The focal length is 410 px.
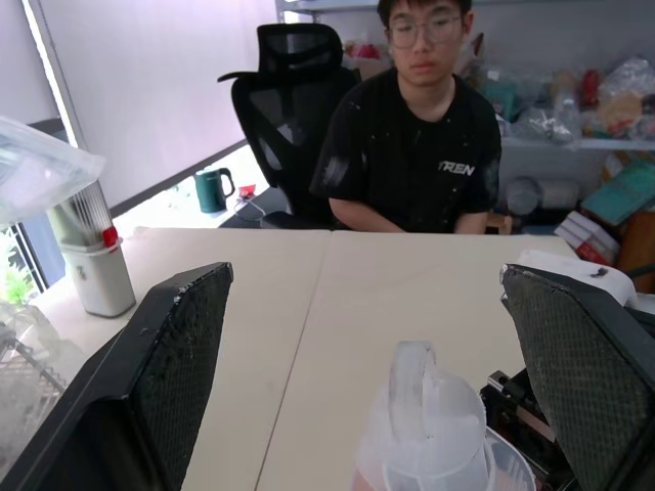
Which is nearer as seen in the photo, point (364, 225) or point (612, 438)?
point (612, 438)

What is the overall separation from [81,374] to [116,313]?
50.6 centimetres

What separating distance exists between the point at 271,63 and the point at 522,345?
1.270m

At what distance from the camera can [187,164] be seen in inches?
51.29

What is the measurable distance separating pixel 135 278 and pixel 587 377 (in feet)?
2.013

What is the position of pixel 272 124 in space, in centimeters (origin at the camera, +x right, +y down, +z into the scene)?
(-16.1, -36.7, 120.6)

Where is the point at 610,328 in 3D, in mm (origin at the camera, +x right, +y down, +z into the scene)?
(48, 14, 67)

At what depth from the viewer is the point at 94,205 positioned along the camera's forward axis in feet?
1.562

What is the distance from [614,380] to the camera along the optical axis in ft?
0.210

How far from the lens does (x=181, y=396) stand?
0.071 m

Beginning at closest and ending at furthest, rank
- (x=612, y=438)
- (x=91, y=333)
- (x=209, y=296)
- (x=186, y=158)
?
(x=612, y=438)
(x=209, y=296)
(x=91, y=333)
(x=186, y=158)

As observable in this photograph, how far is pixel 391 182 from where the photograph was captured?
100.2cm

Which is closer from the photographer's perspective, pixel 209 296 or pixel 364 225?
pixel 209 296

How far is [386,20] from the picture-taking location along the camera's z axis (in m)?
0.843

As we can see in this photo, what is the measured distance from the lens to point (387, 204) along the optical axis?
1.032 metres

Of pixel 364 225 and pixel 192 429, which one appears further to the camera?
pixel 364 225

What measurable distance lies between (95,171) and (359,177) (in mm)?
790

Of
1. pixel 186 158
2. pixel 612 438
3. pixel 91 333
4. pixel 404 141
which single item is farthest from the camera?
pixel 186 158

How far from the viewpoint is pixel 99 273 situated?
1.585ft

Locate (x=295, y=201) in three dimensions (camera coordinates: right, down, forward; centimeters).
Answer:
(-9.2, -13.5, 119.0)

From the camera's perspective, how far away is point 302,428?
361 millimetres

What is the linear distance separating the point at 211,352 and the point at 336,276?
1.642ft

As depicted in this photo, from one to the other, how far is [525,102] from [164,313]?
5.684 feet
